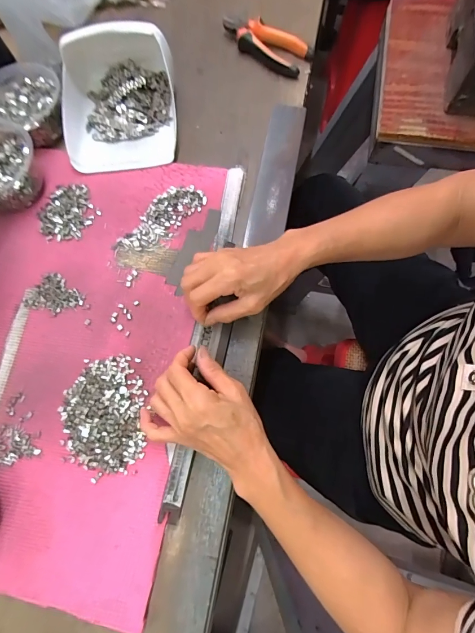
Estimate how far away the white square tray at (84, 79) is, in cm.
45.0
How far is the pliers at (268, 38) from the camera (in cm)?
50.6
